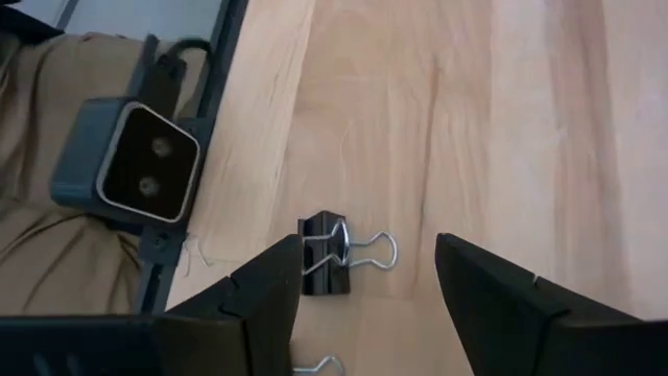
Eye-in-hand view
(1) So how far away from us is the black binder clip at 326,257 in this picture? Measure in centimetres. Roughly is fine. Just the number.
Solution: 14
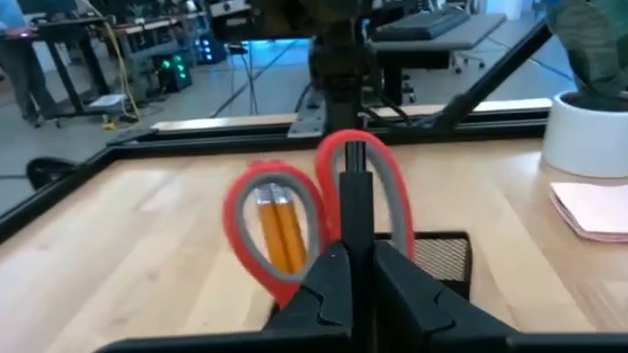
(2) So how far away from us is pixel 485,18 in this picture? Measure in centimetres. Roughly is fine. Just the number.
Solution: 111
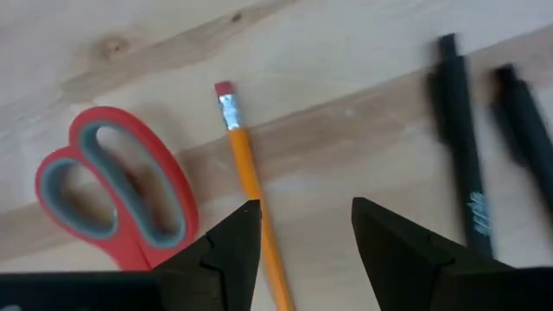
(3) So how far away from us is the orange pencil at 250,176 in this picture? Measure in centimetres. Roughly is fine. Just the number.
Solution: 12
